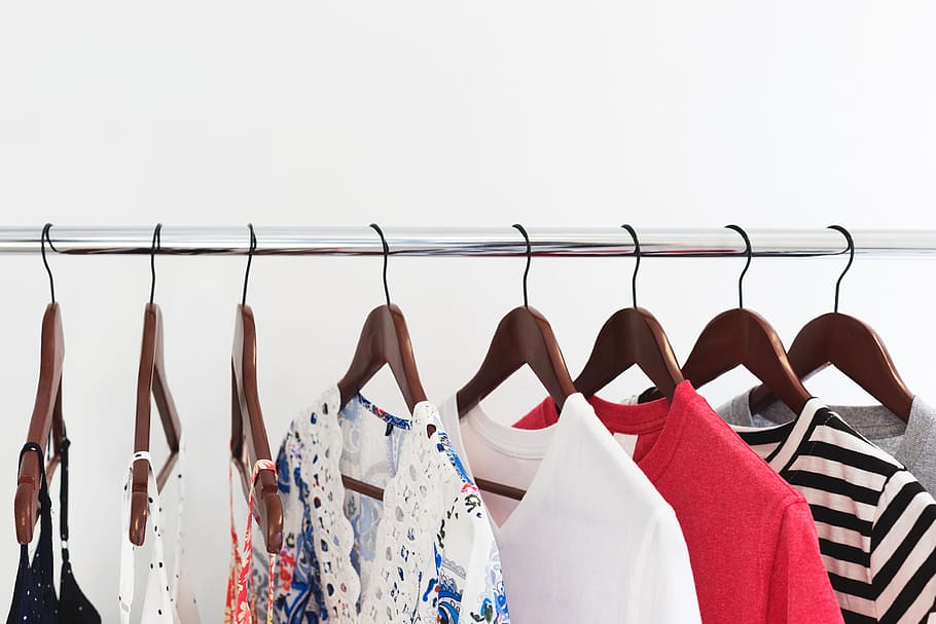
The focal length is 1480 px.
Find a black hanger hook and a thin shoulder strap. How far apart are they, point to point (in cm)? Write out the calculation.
Black hanger hook: at (850, 260), depth ~ 117.0 cm
Thin shoulder strap: at (42, 515), depth ~ 101.9 cm
Gap in the image plane ~ 62.4 cm
Depth gap = 117.0 - 101.9 = 15.1 cm
Distance = sqrt(gap in the image plane**2 + depth gap**2) = sqrt(62.4**2 + 15.1**2) = 64.2 cm
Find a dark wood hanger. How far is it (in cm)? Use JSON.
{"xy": [252, 423], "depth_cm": 103.3}
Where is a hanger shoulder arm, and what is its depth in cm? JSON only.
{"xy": [42, 425], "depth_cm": 99.4}
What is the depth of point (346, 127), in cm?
148.9
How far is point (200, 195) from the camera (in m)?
1.461
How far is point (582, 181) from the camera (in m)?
1.548
